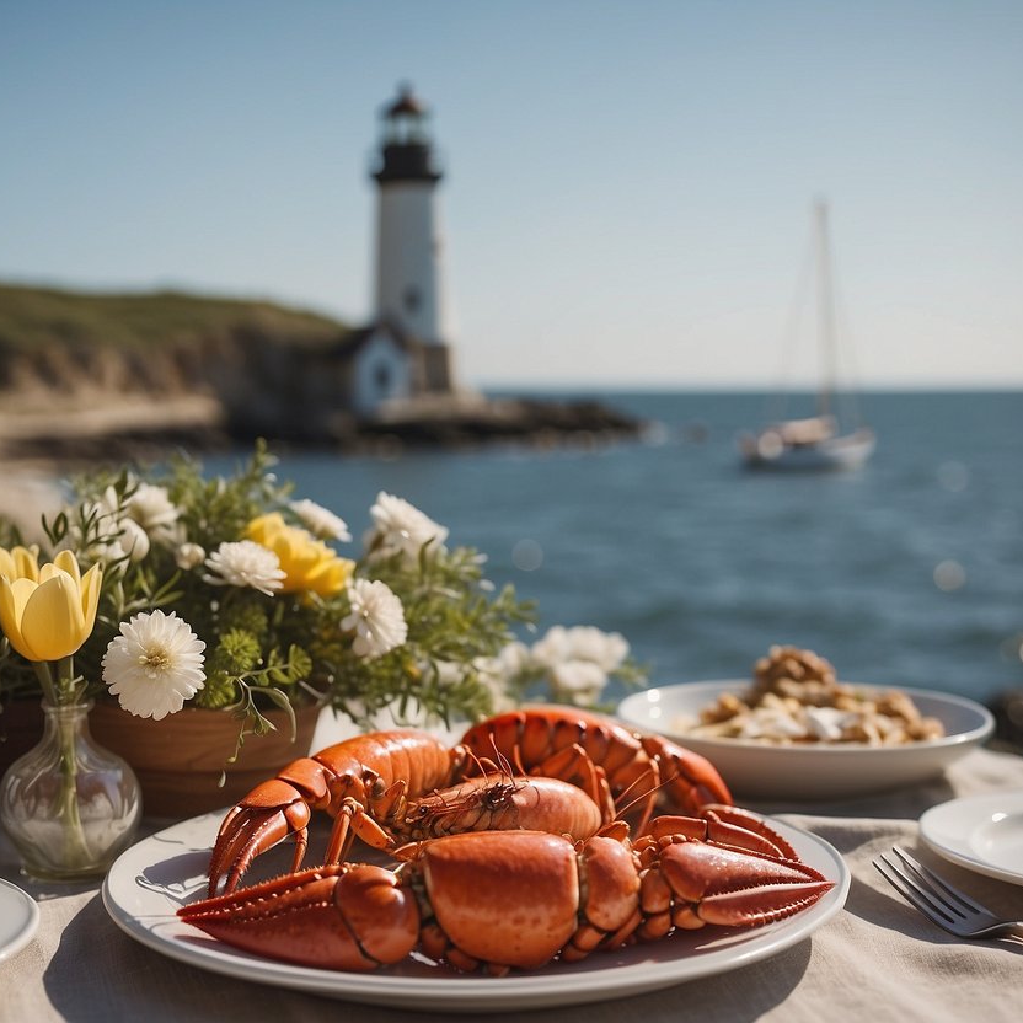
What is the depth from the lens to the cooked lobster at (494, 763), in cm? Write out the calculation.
Opposite edges: (214, 838), (711, 763)
Physical size parallel to the image plane ~ 26.7 cm
Size in pixels = sqrt((711 - 214)**2 + (838 - 763)**2) = 503 px
Focal length ~ 1530 px
Depth = focal length * physical size / size in pixels = 1530 * 26.7 / 503 = 81.2 cm
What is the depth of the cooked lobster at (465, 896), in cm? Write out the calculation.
Opposite edges: (206, 934), (794, 851)
Physical size parallel to the image plane ~ 24.6 cm
Size in pixels = sqrt((794 - 206)**2 + (934 - 851)**2) = 594 px
Depth = focal length * physical size / size in pixels = 1530 * 24.6 / 594 = 63.4 cm
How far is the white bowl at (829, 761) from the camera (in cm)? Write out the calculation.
Opposite edges: (615, 714), (995, 729)
Physical size parallel to the image plane ~ 23.1 cm
Size in pixels = sqrt((995 - 615)**2 + (729 - 714)**2) = 380 px
Depth = focal length * physical size / size in pixels = 1530 * 23.1 / 380 = 93.0 cm
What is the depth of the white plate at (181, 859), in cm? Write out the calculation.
Opposite edges: (99, 896), (847, 901)
Physical size parallel to the image plane ~ 30.7 cm
Size in pixels = sqrt((847 - 99)**2 + (901 - 896)**2) = 748 px
Depth = focal length * physical size / size in pixels = 1530 * 30.7 / 748 = 62.8 cm
